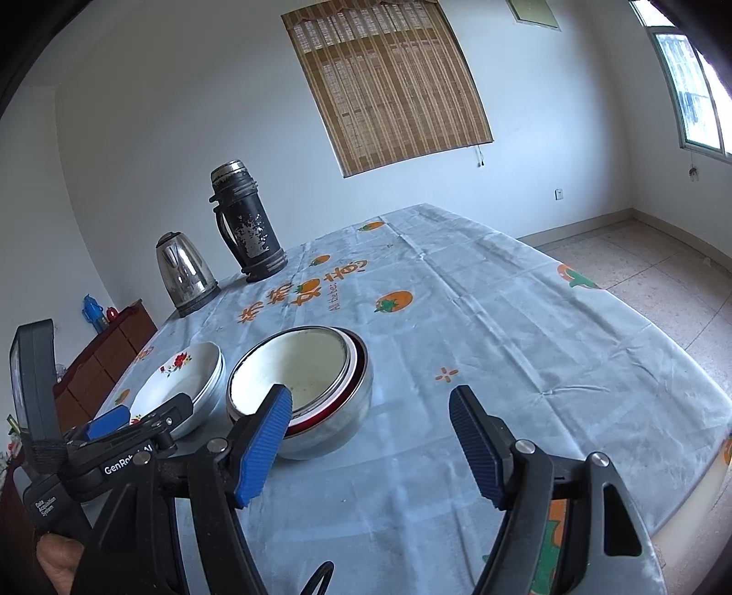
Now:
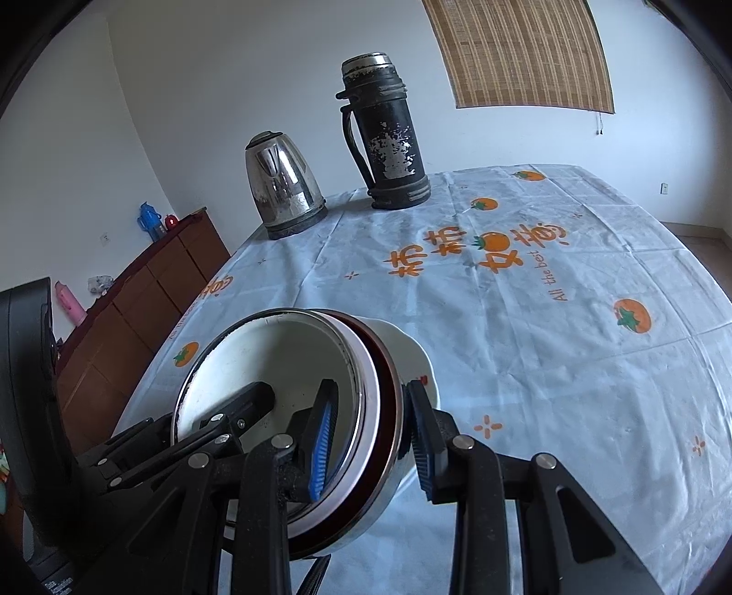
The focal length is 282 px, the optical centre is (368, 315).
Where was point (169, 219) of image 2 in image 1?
[110, 311]
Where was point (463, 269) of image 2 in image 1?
[280, 309]
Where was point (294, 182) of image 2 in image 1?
[193, 273]
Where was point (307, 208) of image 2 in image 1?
[202, 290]
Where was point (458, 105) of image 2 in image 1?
[345, 175]
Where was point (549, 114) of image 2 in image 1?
[430, 161]
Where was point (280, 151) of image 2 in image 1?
[179, 248]
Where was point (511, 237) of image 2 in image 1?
[322, 279]
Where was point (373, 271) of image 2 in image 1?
[230, 323]
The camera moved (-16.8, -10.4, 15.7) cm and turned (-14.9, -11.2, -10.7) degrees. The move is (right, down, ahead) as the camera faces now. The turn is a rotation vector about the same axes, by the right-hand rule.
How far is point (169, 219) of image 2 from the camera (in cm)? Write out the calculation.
Same point in image 1: (110, 311)
Lens distortion: too large to triangulate
Depth ≈ 190.0 cm
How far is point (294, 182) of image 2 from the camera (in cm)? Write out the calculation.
Same point in image 1: (193, 273)
Lens distortion: too large to triangulate
Depth ≈ 56.5 cm
